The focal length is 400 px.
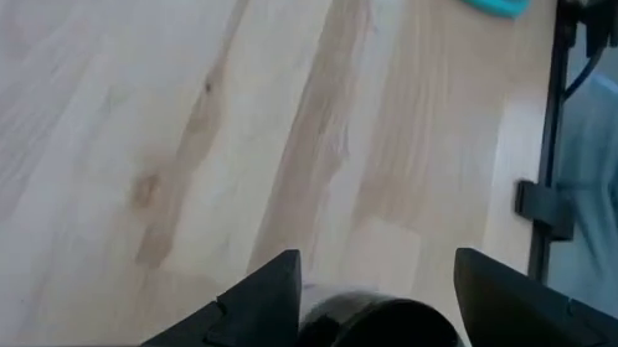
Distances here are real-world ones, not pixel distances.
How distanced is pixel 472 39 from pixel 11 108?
0.268 m

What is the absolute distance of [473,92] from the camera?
271 millimetres

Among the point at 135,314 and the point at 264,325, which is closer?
the point at 264,325

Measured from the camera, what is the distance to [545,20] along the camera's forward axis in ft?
1.046

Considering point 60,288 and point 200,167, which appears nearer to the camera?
point 60,288

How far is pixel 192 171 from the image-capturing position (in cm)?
18.9

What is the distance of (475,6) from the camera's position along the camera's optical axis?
0.945 ft

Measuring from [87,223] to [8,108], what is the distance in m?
0.054

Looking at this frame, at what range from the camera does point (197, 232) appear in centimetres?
18.5

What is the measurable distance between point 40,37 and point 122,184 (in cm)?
6.8

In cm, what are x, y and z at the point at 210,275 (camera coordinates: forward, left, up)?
(18.3, 4.4, -4.7)

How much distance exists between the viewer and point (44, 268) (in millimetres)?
160

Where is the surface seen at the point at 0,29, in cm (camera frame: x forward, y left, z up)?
(17.1, 12.3, 5.7)

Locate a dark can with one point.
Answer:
[374, 345]

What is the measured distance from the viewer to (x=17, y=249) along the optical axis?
0.520 ft

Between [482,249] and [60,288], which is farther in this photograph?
[482,249]

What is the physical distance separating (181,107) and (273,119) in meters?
0.045

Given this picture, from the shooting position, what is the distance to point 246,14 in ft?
0.706
